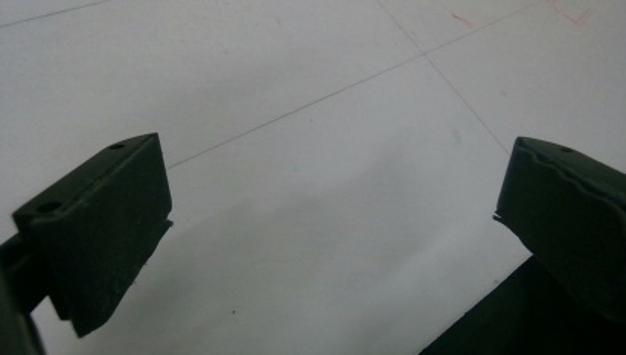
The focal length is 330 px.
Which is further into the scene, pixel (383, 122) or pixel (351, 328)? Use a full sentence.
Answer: From the camera's viewpoint, the farther of pixel (383, 122) and pixel (351, 328) is pixel (383, 122).
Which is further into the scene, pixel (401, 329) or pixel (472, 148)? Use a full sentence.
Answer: From the camera's viewpoint, the farther of pixel (401, 329) and pixel (472, 148) is pixel (472, 148).
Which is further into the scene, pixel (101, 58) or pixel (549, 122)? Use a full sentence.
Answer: From the camera's viewpoint, the farther of pixel (101, 58) and pixel (549, 122) is pixel (549, 122).
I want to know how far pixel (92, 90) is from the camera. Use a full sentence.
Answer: Pixel (92, 90) sits 5.5 in from the camera.
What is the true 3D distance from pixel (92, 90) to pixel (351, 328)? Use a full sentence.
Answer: The estimated distance from pixel (351, 328) to pixel (92, 90) is 5.6 in.
